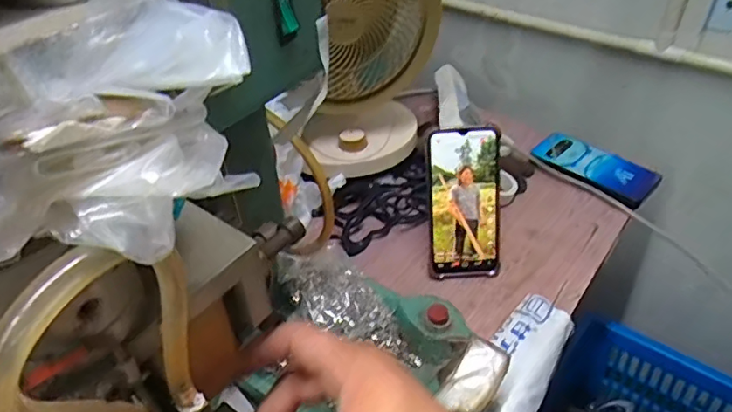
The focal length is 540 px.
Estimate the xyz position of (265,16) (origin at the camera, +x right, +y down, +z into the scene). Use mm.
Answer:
(-53, -100, 285)

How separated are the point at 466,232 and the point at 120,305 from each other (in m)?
0.462

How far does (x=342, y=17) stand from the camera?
0.614 m

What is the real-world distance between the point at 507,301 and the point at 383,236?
0.166m

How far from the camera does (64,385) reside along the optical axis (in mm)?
172

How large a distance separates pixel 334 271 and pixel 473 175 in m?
0.190

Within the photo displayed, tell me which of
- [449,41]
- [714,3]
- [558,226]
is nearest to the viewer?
[558,226]

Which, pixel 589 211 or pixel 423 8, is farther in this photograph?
pixel 589 211

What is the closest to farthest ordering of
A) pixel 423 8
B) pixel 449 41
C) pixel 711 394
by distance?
pixel 423 8
pixel 711 394
pixel 449 41

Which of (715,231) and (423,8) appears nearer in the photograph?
(423,8)

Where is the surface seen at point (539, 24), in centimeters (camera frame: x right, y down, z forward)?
(31.6, -33.2, 98.4)

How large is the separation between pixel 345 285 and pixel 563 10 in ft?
2.243

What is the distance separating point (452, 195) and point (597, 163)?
26.3 cm

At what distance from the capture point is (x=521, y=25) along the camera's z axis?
1.003 metres

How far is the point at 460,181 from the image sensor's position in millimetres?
581

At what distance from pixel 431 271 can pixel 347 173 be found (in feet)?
0.578

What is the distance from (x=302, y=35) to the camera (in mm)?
312

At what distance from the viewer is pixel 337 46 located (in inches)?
24.70

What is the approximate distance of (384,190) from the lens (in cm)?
72.3

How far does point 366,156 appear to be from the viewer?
2.286ft

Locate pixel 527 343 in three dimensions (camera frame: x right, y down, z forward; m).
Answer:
(0.163, 0.139, 0.546)

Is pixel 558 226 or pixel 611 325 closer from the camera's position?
pixel 558 226

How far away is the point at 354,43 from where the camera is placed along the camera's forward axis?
622mm
